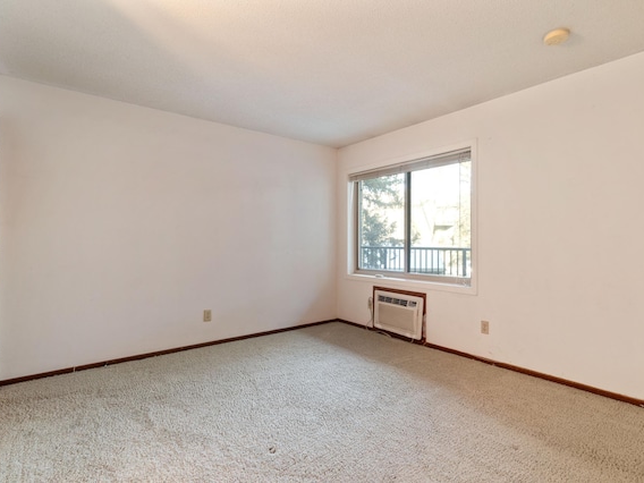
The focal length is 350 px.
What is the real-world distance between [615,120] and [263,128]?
10.2ft

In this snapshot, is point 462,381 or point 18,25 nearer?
point 18,25

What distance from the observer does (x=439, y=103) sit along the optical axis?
3.17 m

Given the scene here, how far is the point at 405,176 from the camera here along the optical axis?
3.98 m

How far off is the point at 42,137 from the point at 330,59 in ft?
7.76

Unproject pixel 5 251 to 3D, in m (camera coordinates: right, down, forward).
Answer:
(-2.40, 0.07, 2.72)

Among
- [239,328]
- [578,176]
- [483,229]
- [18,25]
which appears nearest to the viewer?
[18,25]

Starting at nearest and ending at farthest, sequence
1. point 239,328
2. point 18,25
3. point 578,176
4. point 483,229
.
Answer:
1. point 18,25
2. point 578,176
3. point 483,229
4. point 239,328

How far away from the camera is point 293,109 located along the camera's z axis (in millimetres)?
3333

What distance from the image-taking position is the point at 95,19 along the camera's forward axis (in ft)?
6.65

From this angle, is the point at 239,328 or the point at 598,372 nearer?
the point at 598,372

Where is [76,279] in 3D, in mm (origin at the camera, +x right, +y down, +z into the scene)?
(-2058, 318, 2988)

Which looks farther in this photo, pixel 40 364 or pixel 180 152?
pixel 180 152

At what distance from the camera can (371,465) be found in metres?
1.68

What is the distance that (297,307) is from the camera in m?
4.37

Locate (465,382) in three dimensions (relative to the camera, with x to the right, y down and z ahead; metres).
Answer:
(1.09, 1.07, 2.64)

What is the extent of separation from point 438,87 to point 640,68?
129cm

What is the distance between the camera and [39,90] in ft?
9.28

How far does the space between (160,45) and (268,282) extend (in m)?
2.57

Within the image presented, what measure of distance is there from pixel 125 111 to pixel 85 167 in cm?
61

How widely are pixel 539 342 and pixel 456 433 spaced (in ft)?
4.28

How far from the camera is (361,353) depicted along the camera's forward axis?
338 centimetres
